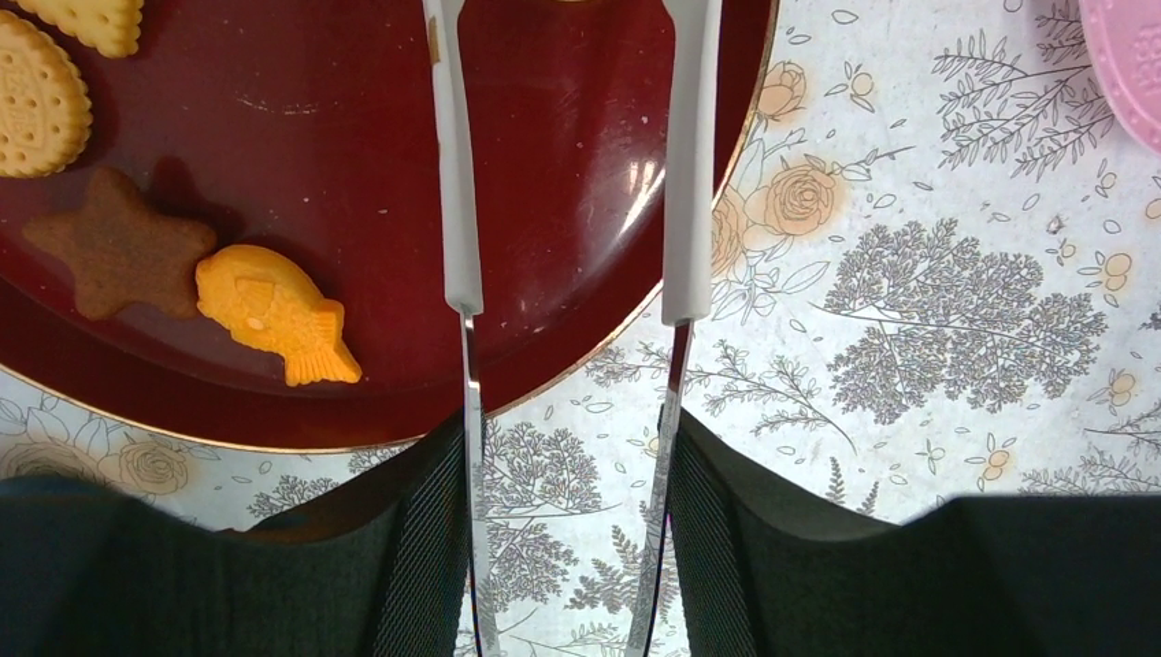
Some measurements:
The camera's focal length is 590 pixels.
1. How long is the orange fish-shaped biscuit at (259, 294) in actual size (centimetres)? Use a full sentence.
Measured end to end, the orange fish-shaped biscuit at (259, 294) is approximately 6.4 cm.
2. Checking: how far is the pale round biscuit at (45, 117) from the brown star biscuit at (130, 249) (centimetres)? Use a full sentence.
Taking depth into account, the pale round biscuit at (45, 117) and the brown star biscuit at (130, 249) are 4.4 cm apart.
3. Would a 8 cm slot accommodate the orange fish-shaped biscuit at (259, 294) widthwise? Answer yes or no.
Yes
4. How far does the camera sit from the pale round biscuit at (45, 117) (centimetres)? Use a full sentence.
From the viewpoint of this photo, the pale round biscuit at (45, 117) is 17.7 cm away.
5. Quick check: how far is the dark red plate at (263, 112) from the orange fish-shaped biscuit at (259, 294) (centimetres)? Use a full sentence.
From the dark red plate at (263, 112) to the orange fish-shaped biscuit at (259, 294) it is 6.0 cm.
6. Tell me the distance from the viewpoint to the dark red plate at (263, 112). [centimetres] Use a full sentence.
Measured from the camera, the dark red plate at (263, 112) is 19.2 cm away.
